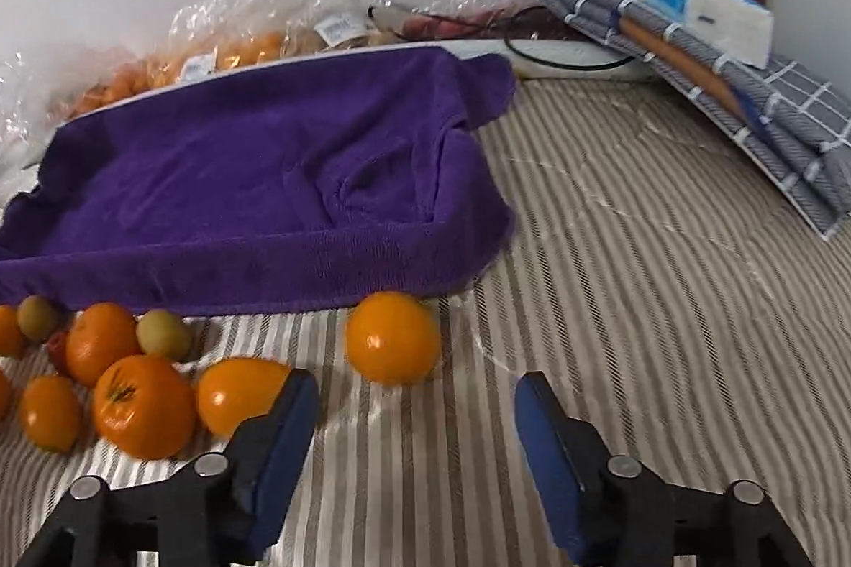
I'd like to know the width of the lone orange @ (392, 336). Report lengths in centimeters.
3 cm.

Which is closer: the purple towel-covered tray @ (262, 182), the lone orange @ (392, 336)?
The lone orange.

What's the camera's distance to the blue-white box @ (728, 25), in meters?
0.26 m.

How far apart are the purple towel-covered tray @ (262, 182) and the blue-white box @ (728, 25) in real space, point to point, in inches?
15 in.

